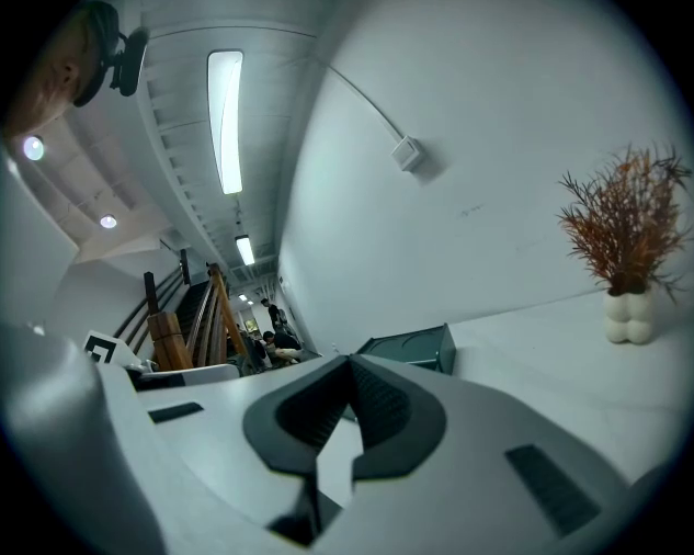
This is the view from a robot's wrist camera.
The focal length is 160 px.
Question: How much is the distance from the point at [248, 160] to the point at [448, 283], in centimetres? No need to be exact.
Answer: 208 cm

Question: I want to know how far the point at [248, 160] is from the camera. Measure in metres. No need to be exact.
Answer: 1.39 m

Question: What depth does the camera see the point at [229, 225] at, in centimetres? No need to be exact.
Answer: 227 cm

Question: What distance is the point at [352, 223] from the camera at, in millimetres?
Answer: 887 mm

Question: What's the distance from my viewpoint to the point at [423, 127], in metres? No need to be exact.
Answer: 0.39 m

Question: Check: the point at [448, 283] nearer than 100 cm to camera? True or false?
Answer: true

